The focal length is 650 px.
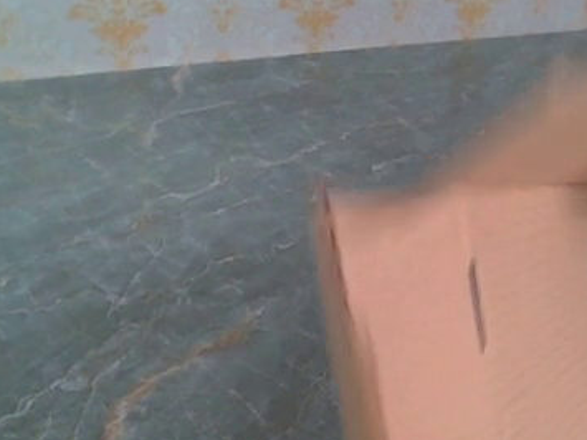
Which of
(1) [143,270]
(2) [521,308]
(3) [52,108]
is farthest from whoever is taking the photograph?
(3) [52,108]

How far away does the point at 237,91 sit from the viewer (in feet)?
1.509

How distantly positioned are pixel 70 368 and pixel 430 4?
40.8 centimetres

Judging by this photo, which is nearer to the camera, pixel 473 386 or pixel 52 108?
pixel 473 386

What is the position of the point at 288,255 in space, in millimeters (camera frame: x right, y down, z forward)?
(-2, 18, 334)

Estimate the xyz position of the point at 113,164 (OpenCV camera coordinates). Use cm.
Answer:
(-10.0, -3.0, 38.4)

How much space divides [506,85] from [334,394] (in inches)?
13.08

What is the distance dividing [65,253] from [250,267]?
0.288 ft

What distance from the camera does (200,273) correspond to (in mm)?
320

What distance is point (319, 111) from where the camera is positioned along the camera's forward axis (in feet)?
1.469

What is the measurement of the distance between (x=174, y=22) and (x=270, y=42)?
0.239 feet

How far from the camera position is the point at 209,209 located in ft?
1.178

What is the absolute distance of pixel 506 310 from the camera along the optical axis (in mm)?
153

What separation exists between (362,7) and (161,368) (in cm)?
34.8

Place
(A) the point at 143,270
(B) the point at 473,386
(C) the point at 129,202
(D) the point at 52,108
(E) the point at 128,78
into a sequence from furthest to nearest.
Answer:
(E) the point at 128,78 → (D) the point at 52,108 → (C) the point at 129,202 → (A) the point at 143,270 → (B) the point at 473,386

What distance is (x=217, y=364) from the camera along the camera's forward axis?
27.8 centimetres

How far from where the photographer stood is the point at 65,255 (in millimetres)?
324

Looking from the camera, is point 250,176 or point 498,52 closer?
point 250,176

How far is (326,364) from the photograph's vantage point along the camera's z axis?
28.0cm

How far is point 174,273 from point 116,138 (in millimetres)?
123

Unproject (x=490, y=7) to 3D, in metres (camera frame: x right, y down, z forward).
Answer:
(0.169, -0.182, 0.558)

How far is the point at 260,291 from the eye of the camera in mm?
313

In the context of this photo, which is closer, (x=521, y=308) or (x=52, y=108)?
(x=521, y=308)
